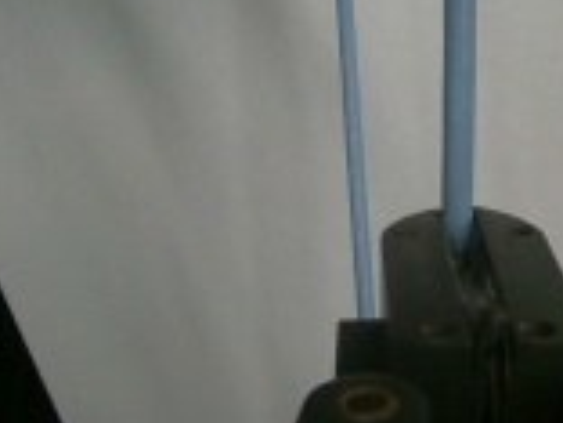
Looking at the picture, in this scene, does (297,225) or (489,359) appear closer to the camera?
(489,359)

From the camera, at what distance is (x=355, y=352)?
0.09 meters

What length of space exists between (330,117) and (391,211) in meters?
0.04

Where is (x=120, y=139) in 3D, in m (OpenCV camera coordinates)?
(-0.050, -0.023, 0.260)

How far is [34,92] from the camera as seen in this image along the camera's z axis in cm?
26.8

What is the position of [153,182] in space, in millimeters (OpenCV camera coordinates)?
(-39, -9, 256)

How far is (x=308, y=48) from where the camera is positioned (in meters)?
0.26

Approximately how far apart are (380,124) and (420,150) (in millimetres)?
15

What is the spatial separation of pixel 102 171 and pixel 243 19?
0.221ft

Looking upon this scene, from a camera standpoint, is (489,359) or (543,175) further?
(543,175)

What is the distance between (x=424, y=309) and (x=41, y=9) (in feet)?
0.73

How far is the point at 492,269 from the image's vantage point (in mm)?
98

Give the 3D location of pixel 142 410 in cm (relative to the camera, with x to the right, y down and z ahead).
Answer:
(-4.1, 6.0, 24.0)

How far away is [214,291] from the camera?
24.5 centimetres

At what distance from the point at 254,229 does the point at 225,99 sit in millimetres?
44

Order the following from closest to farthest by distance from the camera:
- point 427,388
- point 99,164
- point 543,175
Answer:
point 427,388 < point 543,175 < point 99,164

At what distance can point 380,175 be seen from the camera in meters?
0.25

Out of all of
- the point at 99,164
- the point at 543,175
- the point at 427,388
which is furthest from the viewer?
the point at 99,164

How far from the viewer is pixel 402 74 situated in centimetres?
25.3

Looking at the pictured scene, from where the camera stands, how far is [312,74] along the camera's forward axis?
257 mm

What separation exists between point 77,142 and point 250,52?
62 mm

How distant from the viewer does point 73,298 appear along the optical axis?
25.1cm
